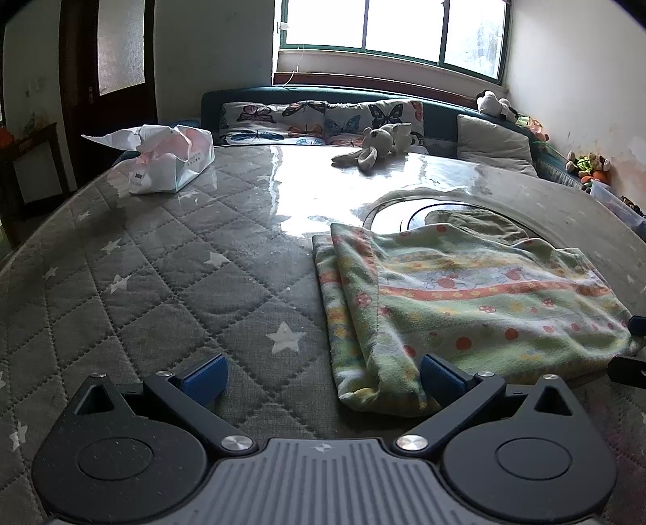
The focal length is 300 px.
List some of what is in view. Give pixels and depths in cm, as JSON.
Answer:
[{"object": "grey quilted star-print table cover", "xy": [162, 291], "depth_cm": 20.0}, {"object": "butterfly-print cushions", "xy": [319, 121], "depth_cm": 147.0}, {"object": "cloth", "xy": [464, 291], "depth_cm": 20.0}, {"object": "pale plush rabbit", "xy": [376, 147], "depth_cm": 45.6}, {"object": "white tissue pack", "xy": [169, 161], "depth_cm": 31.0}]

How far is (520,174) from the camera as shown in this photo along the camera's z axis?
0.55 metres

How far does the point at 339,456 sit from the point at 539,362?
0.15 metres

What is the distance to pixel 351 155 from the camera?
0.43 m

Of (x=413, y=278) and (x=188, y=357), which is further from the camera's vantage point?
(x=413, y=278)

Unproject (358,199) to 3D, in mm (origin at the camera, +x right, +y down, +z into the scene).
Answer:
(38, -97, 335)

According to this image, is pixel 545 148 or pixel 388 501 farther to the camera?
pixel 545 148

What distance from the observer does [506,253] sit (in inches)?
9.73

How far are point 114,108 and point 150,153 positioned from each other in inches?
84.26

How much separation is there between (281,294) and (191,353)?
0.07 metres

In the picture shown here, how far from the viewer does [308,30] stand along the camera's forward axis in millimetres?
1807

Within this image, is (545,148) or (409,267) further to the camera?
(545,148)

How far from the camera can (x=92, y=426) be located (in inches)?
2.08

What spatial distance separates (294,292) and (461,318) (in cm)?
11.2

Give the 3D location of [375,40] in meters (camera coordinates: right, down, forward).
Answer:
(0.420, -2.053, 1.881)

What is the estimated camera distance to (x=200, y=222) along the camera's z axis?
0.915ft

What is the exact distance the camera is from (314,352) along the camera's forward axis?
17.1 cm

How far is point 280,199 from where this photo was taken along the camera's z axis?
1.057ft
